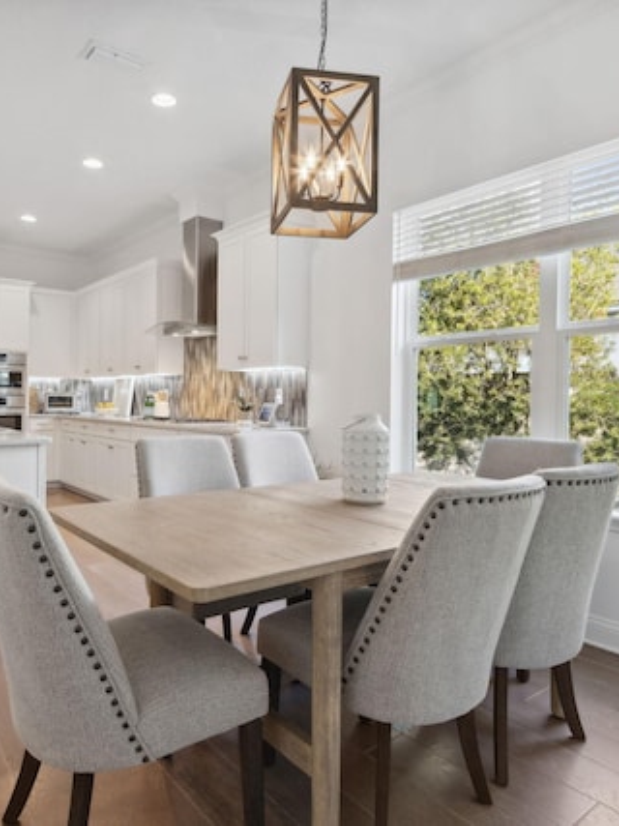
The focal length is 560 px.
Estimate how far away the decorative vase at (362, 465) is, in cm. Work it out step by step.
Edges: (367, 414), (365, 504)
Actual span ≈ 31.1 cm
Span in pixels = √((367 − 365)² + (504 − 414)²) = 90 px
Distance = focal length × actual span ÷ span in pixels = 560 × 31.1 ÷ 90 = 193.5 cm
